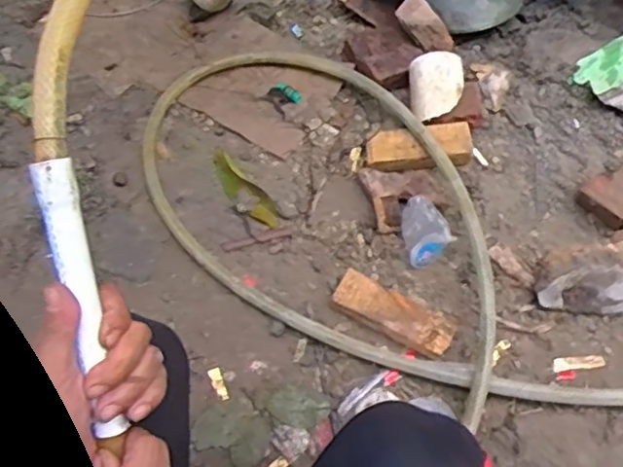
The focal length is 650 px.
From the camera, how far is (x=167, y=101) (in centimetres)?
107.7

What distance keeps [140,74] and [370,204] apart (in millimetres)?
466

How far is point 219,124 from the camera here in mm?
1073

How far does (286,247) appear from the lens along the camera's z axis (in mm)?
962

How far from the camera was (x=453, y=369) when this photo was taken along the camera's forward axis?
85.5 cm

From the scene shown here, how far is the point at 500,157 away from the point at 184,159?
1.654ft

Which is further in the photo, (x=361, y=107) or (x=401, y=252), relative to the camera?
(x=361, y=107)

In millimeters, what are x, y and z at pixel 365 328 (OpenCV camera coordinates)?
(75, 132, 901)

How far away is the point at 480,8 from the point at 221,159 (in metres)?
0.501

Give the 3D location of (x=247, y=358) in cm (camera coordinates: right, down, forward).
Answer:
(-8.8, 17.2, 89.0)

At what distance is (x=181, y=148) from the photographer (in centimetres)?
104.5

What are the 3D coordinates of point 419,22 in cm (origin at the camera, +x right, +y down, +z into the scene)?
(18.0, -35.2, 107.9)

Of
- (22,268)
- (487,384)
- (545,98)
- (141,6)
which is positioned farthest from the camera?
(141,6)

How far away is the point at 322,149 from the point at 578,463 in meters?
0.580

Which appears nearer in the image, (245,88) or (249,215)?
(249,215)

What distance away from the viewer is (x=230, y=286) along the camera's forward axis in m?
0.922

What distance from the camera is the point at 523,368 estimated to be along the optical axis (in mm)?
874

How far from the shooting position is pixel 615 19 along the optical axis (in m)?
1.108

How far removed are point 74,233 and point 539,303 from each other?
0.687m

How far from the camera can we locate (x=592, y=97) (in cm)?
102.0

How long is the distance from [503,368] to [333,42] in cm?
65.0

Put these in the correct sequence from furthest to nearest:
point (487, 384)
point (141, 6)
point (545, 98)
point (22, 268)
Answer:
1. point (141, 6)
2. point (545, 98)
3. point (22, 268)
4. point (487, 384)
